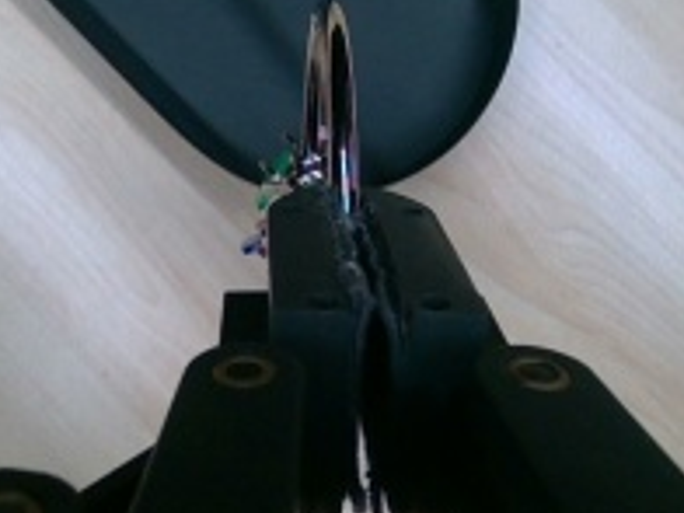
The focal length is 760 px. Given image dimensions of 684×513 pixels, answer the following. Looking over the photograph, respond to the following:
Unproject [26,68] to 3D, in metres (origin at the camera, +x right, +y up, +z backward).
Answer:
(-0.136, 0.081, -0.314)

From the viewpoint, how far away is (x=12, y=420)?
334 mm

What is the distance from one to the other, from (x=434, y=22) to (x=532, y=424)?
0.28 metres

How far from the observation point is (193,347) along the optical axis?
33.6 cm

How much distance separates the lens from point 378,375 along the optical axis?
8.6cm

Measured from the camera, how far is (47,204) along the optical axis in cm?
32.3

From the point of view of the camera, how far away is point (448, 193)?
33.7 centimetres

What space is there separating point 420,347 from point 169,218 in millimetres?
263

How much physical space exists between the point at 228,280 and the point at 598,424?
0.28 metres

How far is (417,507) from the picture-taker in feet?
0.28

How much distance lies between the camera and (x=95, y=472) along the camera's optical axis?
34.0 cm

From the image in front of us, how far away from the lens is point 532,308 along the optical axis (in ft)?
1.14

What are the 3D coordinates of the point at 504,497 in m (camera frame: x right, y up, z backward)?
(0.014, -0.021, -0.067)

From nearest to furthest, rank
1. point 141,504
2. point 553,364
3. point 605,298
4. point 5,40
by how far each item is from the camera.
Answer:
point 141,504 → point 553,364 → point 5,40 → point 605,298

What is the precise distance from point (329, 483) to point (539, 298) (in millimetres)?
278

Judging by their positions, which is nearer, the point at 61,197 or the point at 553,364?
the point at 553,364

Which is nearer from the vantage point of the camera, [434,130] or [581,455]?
[581,455]

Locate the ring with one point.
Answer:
(329, 85)
